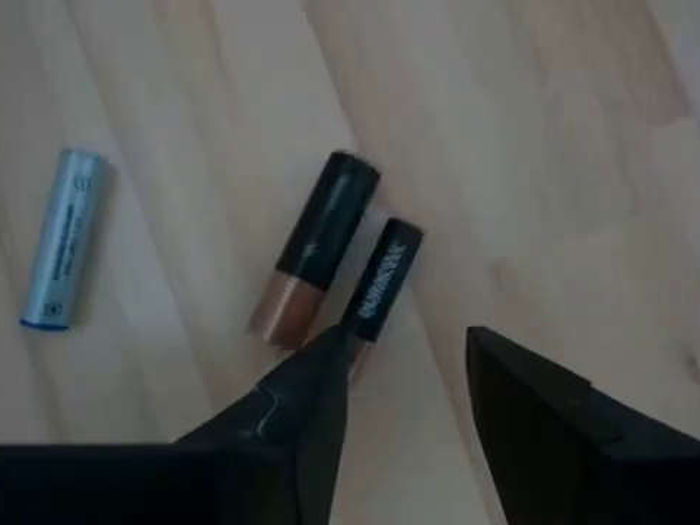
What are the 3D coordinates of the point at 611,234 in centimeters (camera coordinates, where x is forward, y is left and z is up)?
(12.4, -6.9, 0.8)

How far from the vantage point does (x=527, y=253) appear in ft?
0.401

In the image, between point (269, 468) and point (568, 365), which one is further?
point (568, 365)

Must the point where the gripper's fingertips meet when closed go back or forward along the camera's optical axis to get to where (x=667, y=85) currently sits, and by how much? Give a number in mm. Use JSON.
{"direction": "forward", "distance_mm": 18}

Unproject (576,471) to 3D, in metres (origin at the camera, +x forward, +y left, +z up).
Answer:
(0.060, -0.029, -0.027)

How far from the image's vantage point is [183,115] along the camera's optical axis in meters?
0.121

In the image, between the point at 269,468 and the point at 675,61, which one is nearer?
the point at 269,468

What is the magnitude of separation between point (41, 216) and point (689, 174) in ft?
0.553

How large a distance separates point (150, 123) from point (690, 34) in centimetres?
14.7

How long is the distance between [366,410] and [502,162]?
0.238ft

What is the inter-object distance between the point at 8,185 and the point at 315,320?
0.083 metres

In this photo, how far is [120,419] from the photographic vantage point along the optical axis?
4.55 inches

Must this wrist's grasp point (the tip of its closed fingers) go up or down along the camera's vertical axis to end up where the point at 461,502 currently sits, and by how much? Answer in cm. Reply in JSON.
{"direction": "down", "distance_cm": 4.1}

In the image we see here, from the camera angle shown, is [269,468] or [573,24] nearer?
[269,468]

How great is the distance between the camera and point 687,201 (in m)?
0.125

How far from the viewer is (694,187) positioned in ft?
0.412

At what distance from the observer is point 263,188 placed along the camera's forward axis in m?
0.121

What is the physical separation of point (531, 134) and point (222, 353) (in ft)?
0.320

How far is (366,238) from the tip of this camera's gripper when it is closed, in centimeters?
2.9

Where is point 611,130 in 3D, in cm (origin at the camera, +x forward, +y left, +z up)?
(12.6, -7.0, 3.5)

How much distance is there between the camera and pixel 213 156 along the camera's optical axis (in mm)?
121

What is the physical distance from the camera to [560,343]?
0.121m

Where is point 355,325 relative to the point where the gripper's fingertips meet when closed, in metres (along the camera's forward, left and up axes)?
(0.003, 0.011, 0.004)

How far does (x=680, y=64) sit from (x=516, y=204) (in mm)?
61

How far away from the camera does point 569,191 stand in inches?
4.88
